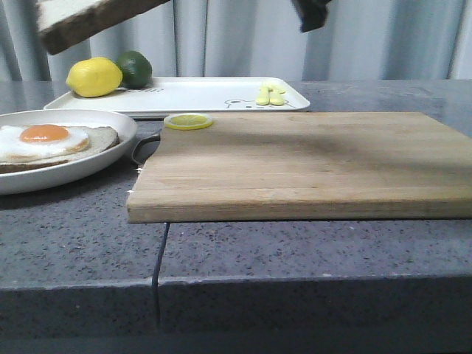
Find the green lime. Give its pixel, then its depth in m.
(136, 68), 0.650 m
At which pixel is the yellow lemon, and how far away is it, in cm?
(93, 77), 58.6 cm
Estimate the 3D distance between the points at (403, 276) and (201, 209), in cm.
13.4
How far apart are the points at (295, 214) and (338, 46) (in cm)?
70.5
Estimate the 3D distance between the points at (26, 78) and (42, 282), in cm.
72.6
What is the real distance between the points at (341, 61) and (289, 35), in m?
0.153
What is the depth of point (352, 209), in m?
0.258
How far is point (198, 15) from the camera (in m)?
0.741
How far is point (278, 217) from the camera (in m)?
0.258
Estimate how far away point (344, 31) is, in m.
0.831
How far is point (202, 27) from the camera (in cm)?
75.3
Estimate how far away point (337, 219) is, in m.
0.260
